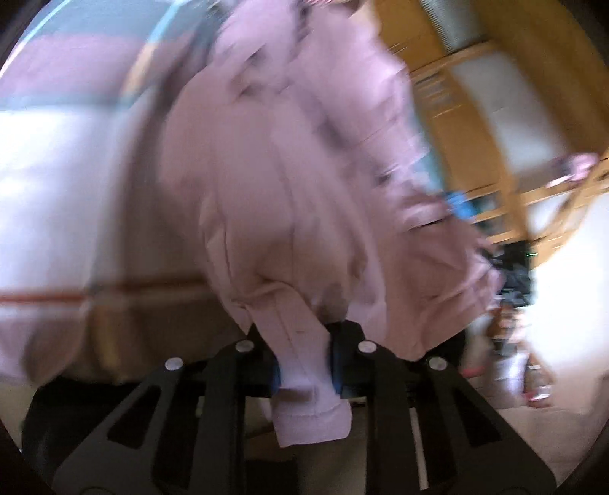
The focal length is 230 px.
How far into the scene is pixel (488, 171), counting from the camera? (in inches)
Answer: 41.2
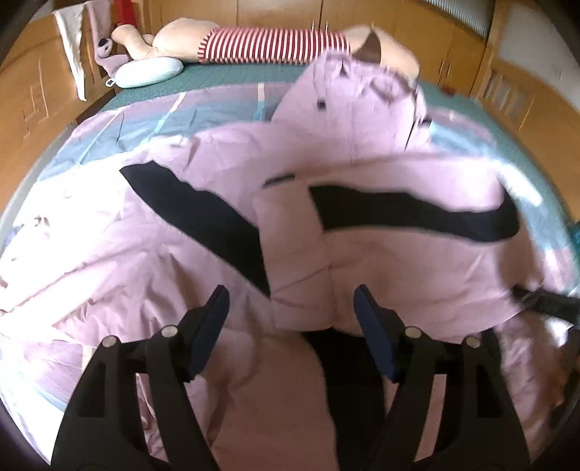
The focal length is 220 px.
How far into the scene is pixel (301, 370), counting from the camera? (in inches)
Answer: 5.4
